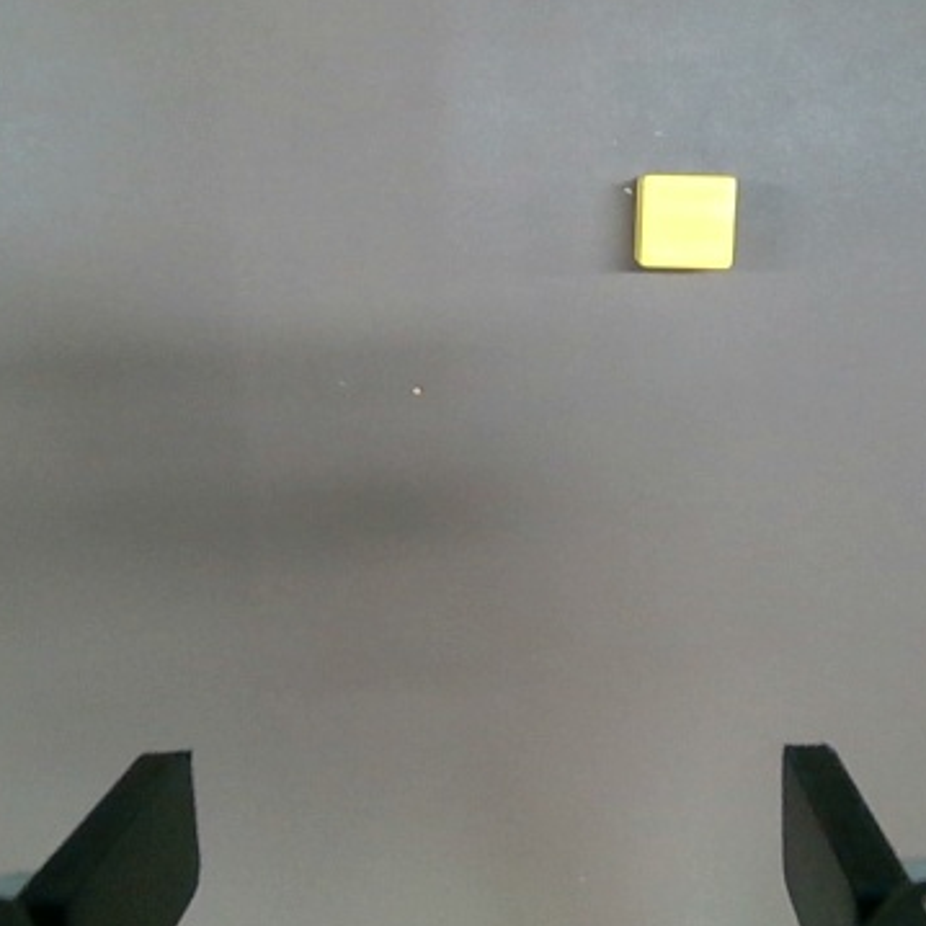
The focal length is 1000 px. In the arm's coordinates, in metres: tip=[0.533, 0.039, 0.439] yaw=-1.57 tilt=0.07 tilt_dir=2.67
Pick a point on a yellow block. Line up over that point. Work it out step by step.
Yellow block: pixel (684, 212)
Where the gripper would land: (554, 369)
Offset right in the picture ≈ 0.072 m
Offset up in the picture ≈ 0.091 m
Picture right, in the arm's axes = (cos(yaw), sin(yaw)) = (cos(-1.57), sin(-1.57)) = (0.001, -1.000)
Picture up, in the arm's axes = (-sin(yaw), cos(yaw)) = (1.000, 0.001)
Move = offset right × picture right + offset up × picture up = 0.072 × (0.001, -1.000) + 0.091 × (1.000, 0.001) = (0.091, -0.072) m
New position = tip + move = (0.533, 0.039) + (0.091, -0.072) = (0.624, -0.033) m
Distance to move = √(0.091² + (-0.072)²) = 0.116 m
Lined up before the move (within 0.02 m)? 0.116 ≥ 0.02, so no
